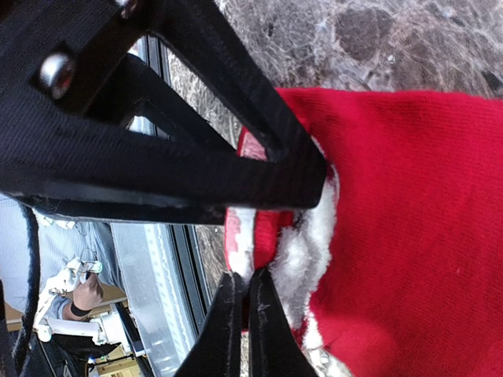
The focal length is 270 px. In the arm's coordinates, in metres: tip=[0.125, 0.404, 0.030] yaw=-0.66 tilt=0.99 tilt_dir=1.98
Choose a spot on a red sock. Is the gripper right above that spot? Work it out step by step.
Red sock: at (405, 301)
Spot straight below the gripper: (290, 267)
Error right in the picture ≈ 0.044 m
Error up in the picture ≈ 0.006 m, ignoring height (the point only appears below the landing spot because of the viewpoint)
Picture right, in the arm's axes = (cos(yaw), sin(yaw)) = (cos(-0.66), sin(-0.66)) = (0.790, -0.613)
Picture up, in the arm's axes = (-sin(yaw), cos(yaw)) = (0.613, 0.790)
Move = error right * picture right + error up * picture up = 0.044 * (0.790, -0.613) + 0.006 * (0.613, 0.790) = (0.038, -0.022) m
Target = tip + move = (0.125, 0.404) + (0.038, -0.022) = (0.163, 0.382) m
Length of the move = sqrt(0.038^2 + (-0.022)^2) = 0.044 m
Lined up (within 0.02 m)? 0.044 >= 0.02, so no
